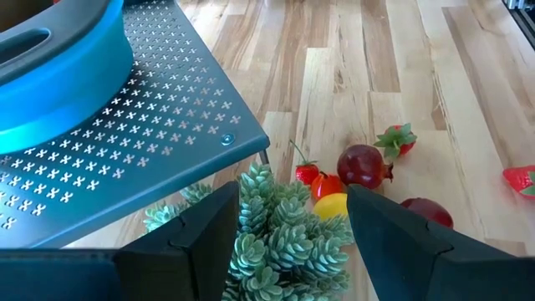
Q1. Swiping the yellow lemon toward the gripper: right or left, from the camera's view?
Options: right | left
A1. left

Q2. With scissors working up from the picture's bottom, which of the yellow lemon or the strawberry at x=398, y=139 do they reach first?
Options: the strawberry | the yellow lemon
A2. the yellow lemon

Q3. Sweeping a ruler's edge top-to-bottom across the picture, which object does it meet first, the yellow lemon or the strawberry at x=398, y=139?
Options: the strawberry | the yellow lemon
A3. the strawberry

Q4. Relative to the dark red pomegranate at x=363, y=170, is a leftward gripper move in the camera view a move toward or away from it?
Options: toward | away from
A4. away from

